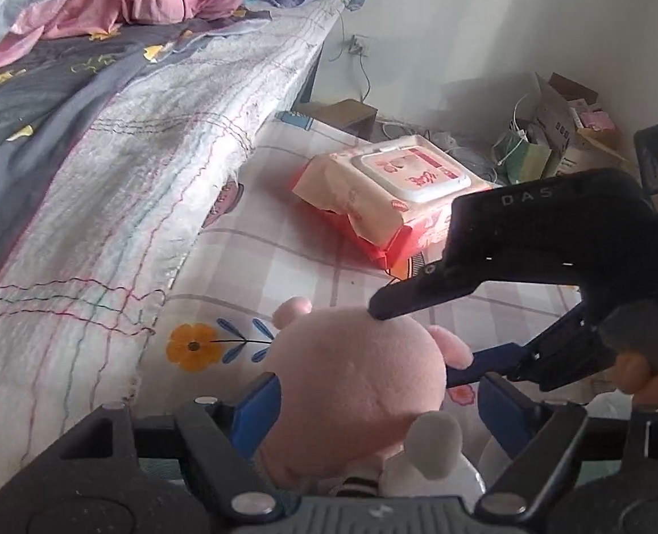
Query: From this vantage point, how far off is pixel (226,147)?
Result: 0.354 metres.
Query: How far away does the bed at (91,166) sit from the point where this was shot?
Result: 0.307 metres.
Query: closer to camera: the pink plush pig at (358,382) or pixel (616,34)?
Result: The pink plush pig at (358,382).
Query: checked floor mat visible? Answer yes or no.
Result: Yes.
